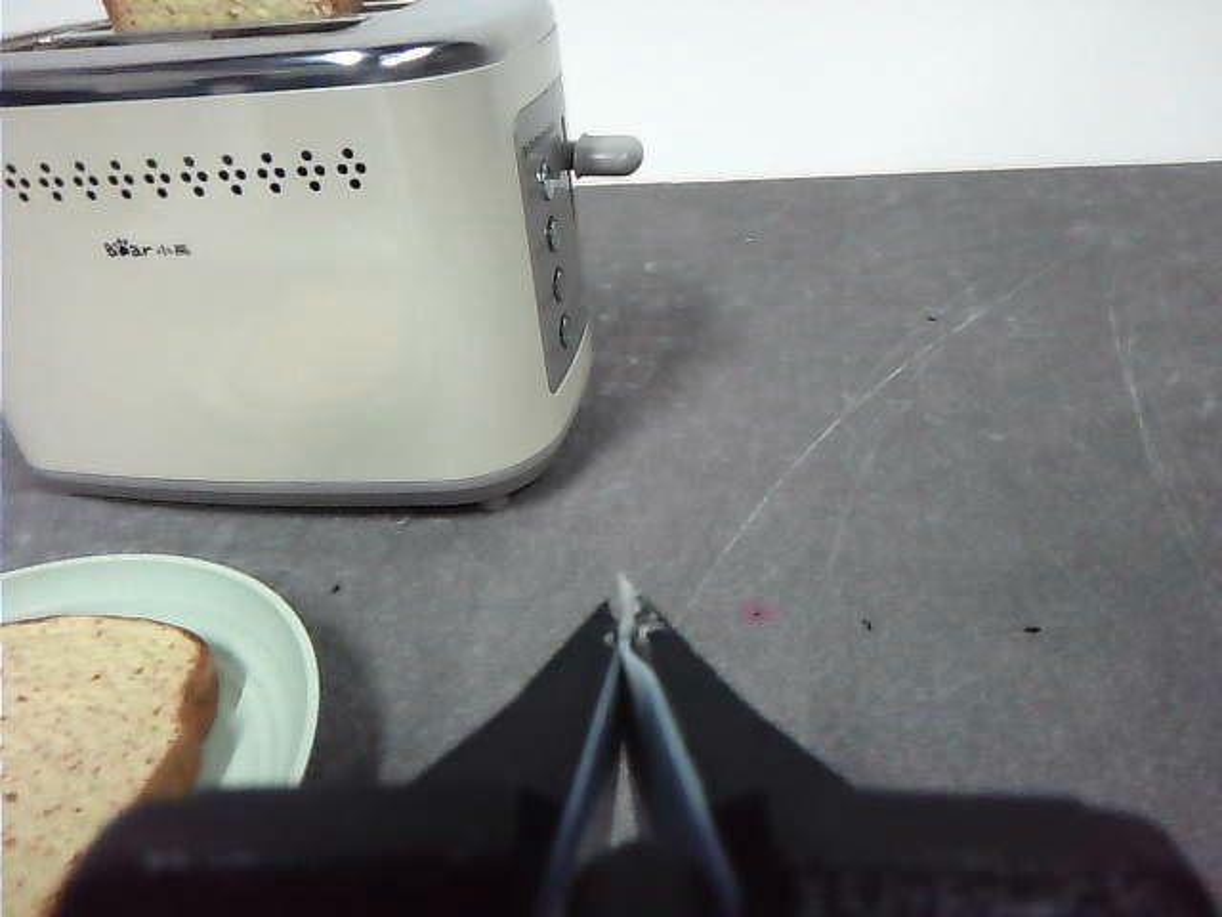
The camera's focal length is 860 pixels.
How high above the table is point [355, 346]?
3.3 in.
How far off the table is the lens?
8.5 in.
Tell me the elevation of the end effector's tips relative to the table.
4.8 in.
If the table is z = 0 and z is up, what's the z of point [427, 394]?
2.5 in.
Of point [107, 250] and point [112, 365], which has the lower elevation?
Point [112, 365].
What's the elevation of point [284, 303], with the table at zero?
4.0 in.
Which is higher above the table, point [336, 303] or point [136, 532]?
Point [336, 303].
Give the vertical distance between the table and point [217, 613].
0.6 in.
